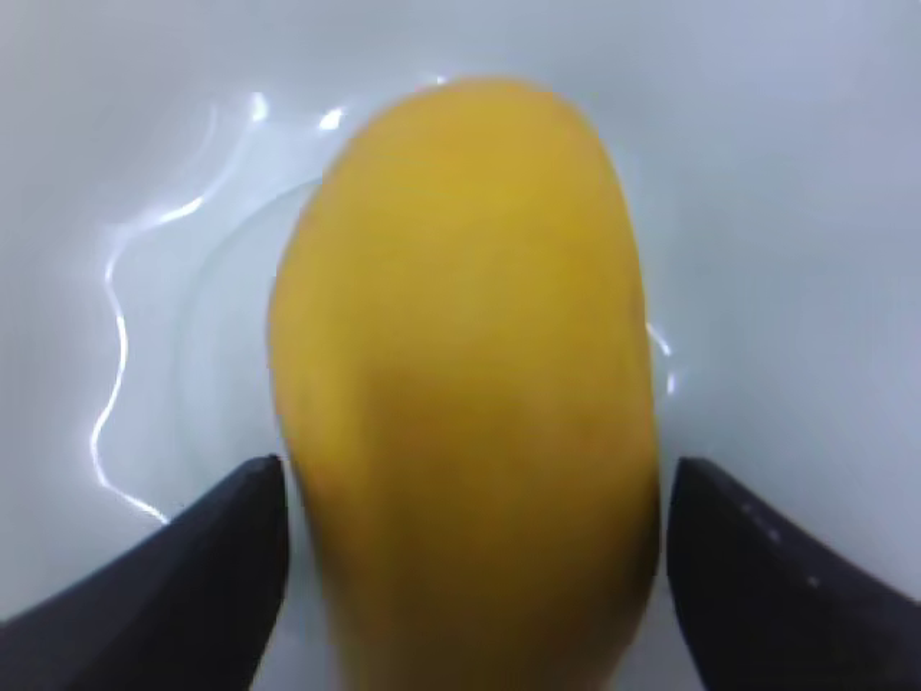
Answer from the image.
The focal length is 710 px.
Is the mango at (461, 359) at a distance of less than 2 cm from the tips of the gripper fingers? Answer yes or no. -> no
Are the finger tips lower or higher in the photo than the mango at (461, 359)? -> lower
